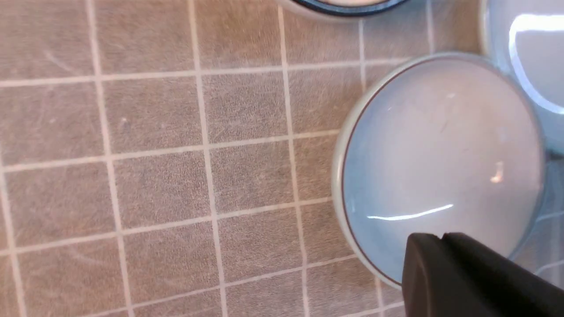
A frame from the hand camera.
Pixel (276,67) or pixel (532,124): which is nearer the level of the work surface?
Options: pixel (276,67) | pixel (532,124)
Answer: pixel (276,67)
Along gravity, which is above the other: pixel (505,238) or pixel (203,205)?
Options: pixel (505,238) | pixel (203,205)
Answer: pixel (505,238)
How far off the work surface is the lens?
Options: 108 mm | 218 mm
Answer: 218 mm
